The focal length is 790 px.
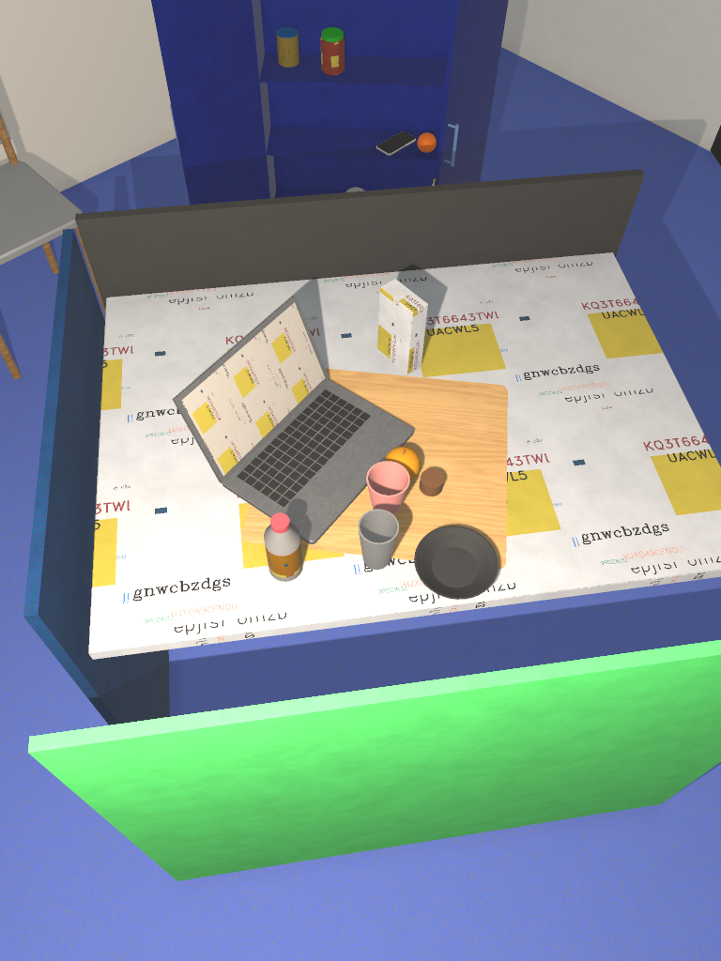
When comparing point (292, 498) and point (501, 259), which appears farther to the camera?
point (501, 259)

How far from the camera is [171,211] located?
157.2 cm

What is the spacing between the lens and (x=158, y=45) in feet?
10.47

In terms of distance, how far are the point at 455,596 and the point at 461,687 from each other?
284 millimetres

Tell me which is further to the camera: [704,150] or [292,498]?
[704,150]

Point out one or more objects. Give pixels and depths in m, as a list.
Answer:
- box [401, 326]: 1.516 m

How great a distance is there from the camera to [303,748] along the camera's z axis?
1124mm

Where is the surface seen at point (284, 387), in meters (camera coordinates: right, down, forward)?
(-0.143, -0.176, 1.489)

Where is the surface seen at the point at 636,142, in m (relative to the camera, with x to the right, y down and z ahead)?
(1.241, -1.525, 3.552)

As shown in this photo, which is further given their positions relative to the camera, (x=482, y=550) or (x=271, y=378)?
(x=271, y=378)

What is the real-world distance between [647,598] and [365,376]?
3.859ft

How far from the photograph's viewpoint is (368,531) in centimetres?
132.8

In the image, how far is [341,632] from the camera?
2181mm

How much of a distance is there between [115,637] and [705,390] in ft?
7.24

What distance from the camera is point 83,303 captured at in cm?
160.0

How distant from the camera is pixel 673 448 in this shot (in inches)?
59.25

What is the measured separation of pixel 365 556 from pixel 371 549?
0.05m

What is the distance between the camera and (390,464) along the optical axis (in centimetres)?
138.3
